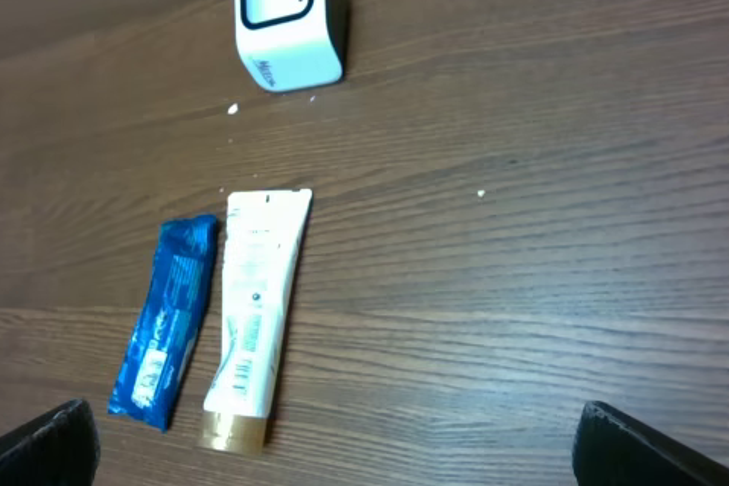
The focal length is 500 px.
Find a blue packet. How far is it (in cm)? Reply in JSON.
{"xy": [171, 319], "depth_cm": 40.9}
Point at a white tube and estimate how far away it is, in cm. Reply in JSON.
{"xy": [265, 212], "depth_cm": 42.6}
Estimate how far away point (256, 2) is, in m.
0.431
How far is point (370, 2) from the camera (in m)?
0.473
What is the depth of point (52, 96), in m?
0.648
